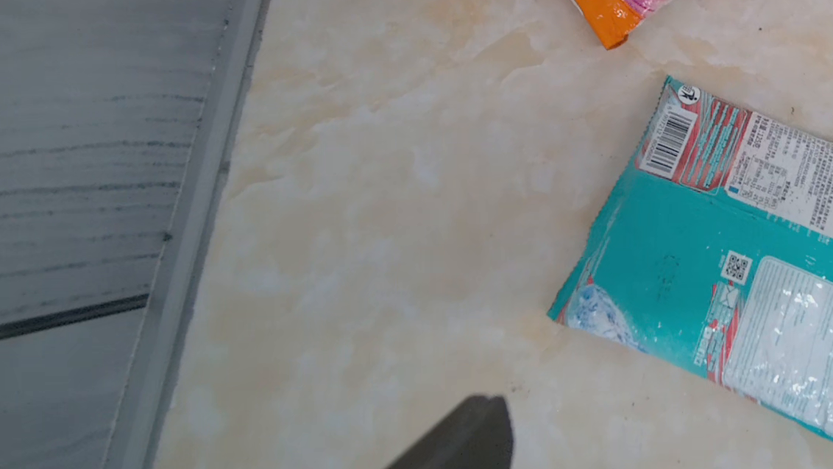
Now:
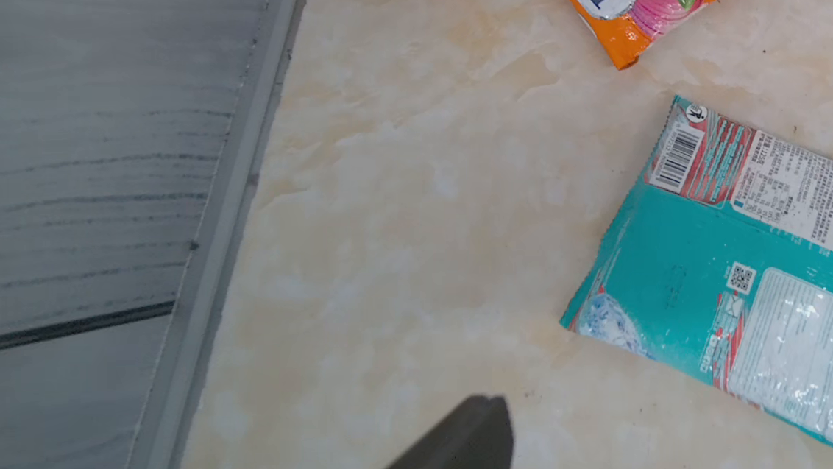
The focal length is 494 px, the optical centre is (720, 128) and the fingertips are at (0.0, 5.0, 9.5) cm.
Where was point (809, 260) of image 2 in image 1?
[808, 248]
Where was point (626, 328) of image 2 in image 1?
[616, 320]
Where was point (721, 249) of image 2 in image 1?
[715, 238]
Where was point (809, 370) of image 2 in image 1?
[807, 362]
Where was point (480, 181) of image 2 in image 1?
[462, 167]
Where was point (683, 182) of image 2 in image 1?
[675, 167]
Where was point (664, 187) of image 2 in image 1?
[655, 172]
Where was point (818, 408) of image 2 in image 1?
[817, 402]
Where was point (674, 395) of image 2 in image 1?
[667, 388]
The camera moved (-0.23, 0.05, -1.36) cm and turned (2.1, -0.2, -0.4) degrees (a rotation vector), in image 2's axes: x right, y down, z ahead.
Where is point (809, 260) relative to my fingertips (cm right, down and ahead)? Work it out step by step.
Same point in image 1: (808, 248)
Lens distortion: small
Without the rotation = (808, 248) rotated by (-2.1, 0.2, 0.4) degrees = (810, 268)
Disparity in y = 268 − 260 = 8 px, too small to triangulate
Depth ≈ 25.4 cm
Right of the camera ≈ 4.5 cm
Down from the camera ≈ 6.3 cm
Offset = (right, down, depth) − fingertips = (4.5, 6.3, 25.4) − (0.0, 5.0, 9.5) = (4.5, 1.3, 15.9) cm
Between the fingers? no
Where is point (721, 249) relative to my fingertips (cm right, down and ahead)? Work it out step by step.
Same point in image 1: (715, 238)
Lens distortion: small
Without the rotation = (715, 238) rotated by (-2.1, 0.2, 0.4) degrees = (716, 257)
Disparity in y = 257 − 249 = 8 px, too small to triangulate
Depth ≈ 25.5 cm
Right of the camera ≈ 0.0 cm
Down from the camera ≈ 5.9 cm
Offset = (right, down, depth) − fingertips = (0.0, 5.9, 25.5) − (0.0, 5.0, 9.5) = (0.0, 0.9, 16.0) cm
Between the fingers? no
